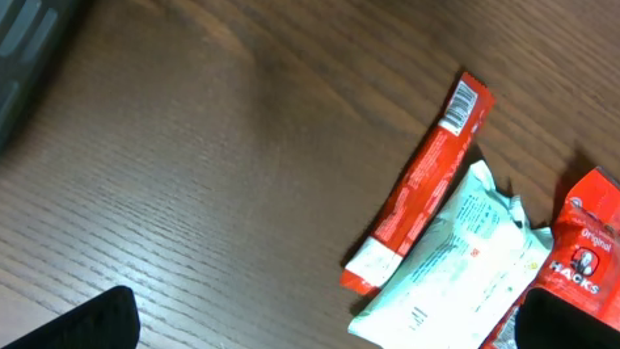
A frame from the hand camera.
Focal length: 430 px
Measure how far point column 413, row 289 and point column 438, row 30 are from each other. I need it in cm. 16.4 cm
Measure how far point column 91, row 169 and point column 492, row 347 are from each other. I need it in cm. 27.1 cm
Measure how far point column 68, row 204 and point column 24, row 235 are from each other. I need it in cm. 2.9 cm
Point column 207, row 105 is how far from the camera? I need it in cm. 25.2 cm
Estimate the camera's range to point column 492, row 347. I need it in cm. 27.6 cm
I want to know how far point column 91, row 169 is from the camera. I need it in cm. 24.5 cm
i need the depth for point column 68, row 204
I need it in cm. 24.5 cm
